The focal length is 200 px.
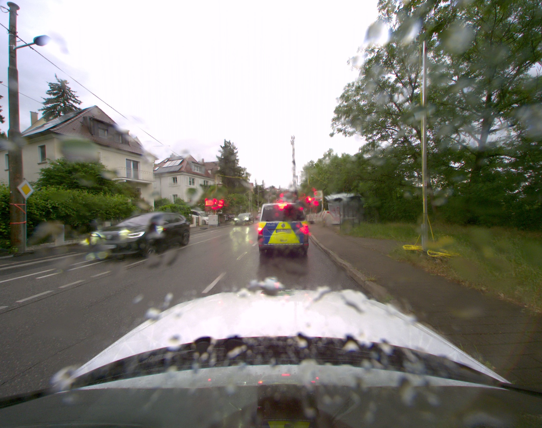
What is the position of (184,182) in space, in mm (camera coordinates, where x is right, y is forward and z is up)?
(-15458, 34732, 5077)

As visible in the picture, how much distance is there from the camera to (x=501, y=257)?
431cm

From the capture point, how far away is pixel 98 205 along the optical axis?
11076 mm

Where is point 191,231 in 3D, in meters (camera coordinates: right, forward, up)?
(-4.37, 10.57, -0.94)

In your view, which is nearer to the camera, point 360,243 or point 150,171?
point 360,243

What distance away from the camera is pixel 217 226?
2301cm

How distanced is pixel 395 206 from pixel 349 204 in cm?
399

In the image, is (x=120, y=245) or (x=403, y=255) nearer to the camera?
(x=403, y=255)

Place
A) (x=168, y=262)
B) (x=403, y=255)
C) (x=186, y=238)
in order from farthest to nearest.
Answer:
(x=186, y=238)
(x=168, y=262)
(x=403, y=255)

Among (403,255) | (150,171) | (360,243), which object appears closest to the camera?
(403,255)

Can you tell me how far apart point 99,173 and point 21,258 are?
369 inches

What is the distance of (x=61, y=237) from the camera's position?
940cm

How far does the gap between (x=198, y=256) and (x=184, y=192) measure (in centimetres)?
3048

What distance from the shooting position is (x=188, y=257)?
23.6ft

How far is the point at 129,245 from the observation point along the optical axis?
7.19 m

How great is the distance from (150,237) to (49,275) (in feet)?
8.76

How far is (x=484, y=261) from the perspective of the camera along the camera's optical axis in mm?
4160

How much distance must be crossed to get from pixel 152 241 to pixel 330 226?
1436 centimetres

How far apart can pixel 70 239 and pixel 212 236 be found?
700cm

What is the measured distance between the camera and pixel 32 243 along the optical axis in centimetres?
849

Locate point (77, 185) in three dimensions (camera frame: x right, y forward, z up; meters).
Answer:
(-13.01, 13.37, 1.80)

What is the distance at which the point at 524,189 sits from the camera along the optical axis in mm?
8820

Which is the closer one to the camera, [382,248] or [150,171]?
[382,248]
